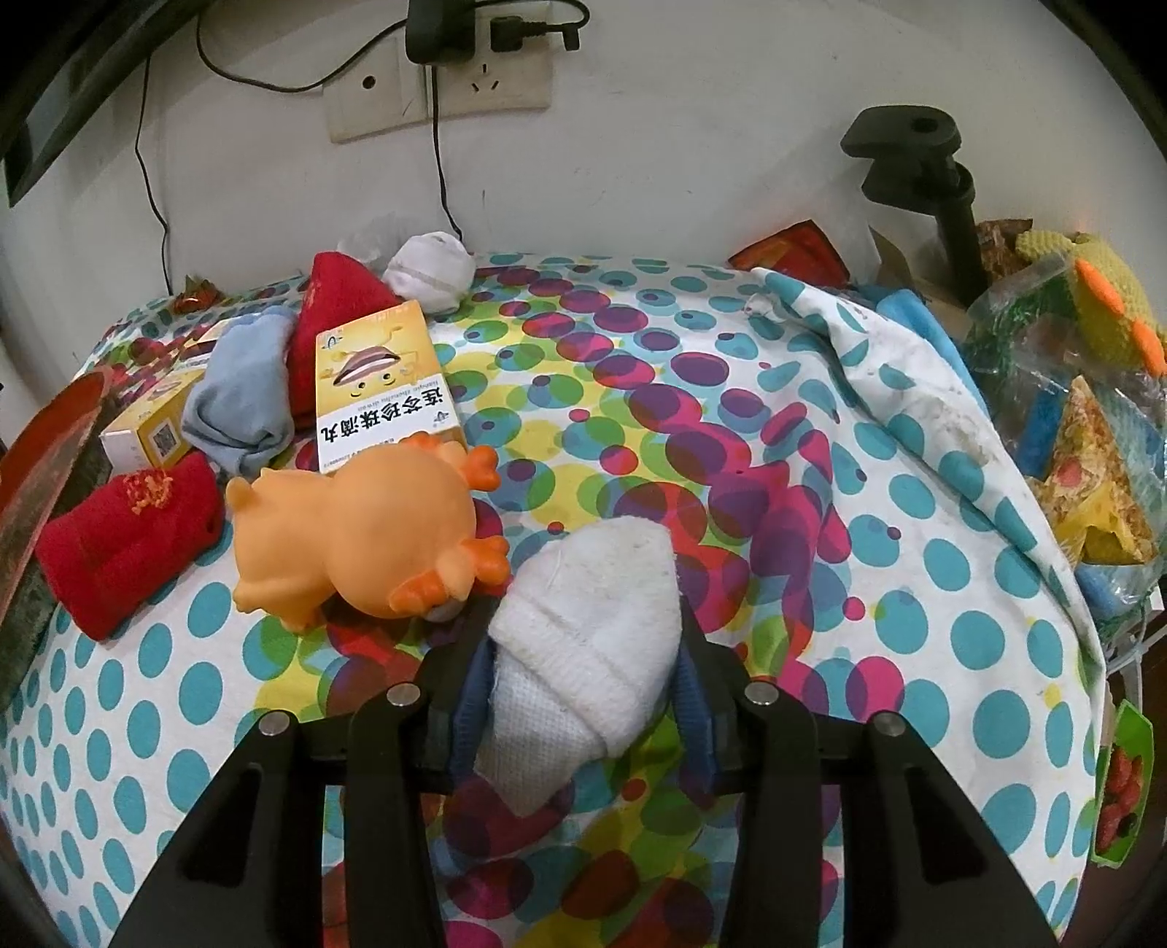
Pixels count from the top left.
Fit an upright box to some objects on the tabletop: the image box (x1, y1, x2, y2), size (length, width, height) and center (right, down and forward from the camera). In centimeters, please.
orange rubber toy: [226, 432, 510, 632], [7.5, 4.9, 4.6], [-5.8, 1.8, 11.6] cm

